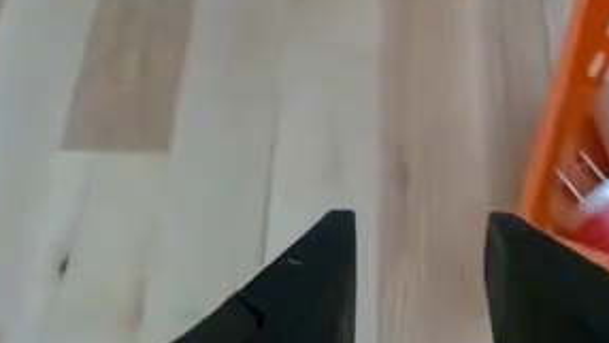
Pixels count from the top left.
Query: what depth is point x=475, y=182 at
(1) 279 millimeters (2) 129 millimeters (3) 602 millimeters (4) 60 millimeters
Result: 1
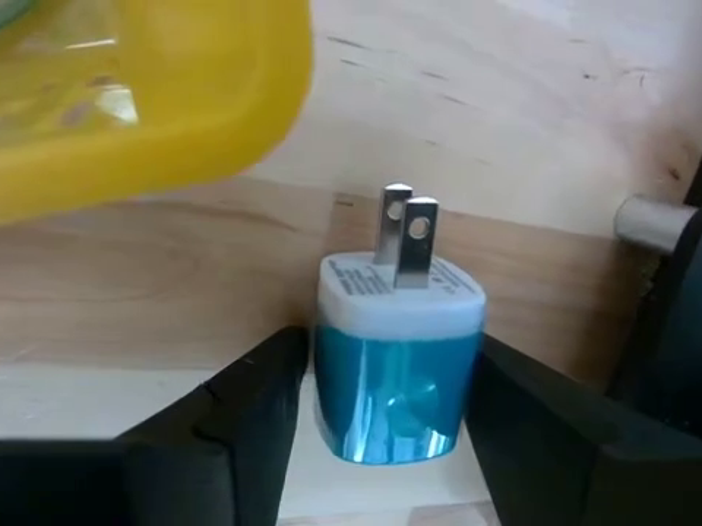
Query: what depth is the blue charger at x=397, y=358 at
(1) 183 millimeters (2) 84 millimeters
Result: 2
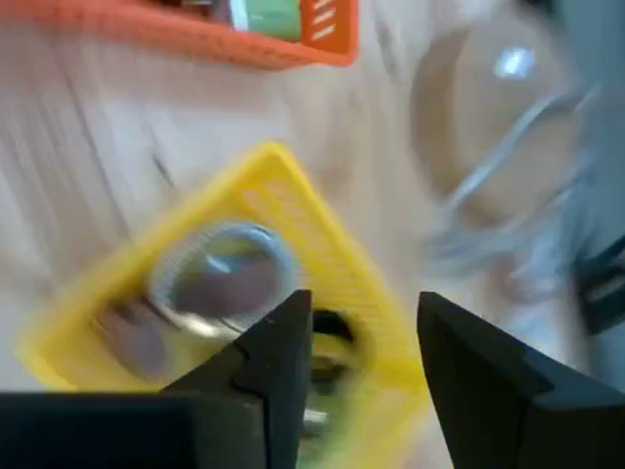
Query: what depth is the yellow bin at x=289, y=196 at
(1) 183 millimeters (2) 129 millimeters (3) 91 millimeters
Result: 1
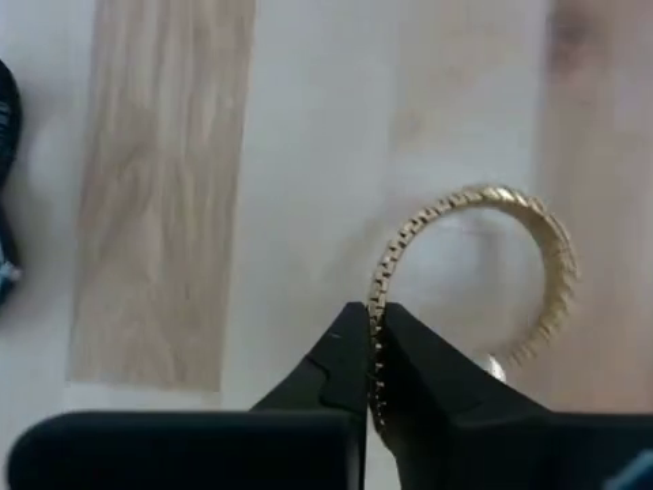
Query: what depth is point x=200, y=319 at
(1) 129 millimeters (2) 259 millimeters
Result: 1
